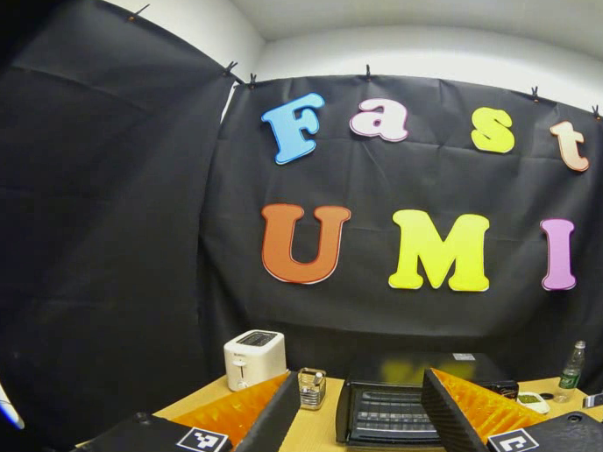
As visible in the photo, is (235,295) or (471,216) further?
(235,295)

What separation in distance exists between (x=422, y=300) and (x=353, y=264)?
0.817 feet

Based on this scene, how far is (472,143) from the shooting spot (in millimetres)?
866

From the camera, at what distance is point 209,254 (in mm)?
973

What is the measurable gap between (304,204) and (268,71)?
0.970 m

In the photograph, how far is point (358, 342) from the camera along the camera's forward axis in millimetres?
768

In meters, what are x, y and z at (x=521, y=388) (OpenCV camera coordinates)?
(0.609, 0.537, 0.489)

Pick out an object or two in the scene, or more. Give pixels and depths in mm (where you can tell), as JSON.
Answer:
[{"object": "small jar", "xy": [310, 388], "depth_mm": 560}, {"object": "oven", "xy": [387, 415]}, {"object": "white toaster", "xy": [254, 358], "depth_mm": 577}]

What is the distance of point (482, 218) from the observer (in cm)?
79.6

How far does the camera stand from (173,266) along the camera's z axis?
0.862 m

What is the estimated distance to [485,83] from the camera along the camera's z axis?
3.106 feet

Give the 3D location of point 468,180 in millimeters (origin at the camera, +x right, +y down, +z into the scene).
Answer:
(568, -195, 840)

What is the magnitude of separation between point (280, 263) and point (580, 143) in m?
1.361

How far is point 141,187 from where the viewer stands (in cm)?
79.1

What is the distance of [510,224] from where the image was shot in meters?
0.753

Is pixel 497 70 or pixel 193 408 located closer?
pixel 193 408

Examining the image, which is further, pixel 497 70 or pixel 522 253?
pixel 497 70

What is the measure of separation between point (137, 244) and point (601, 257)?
1.594m
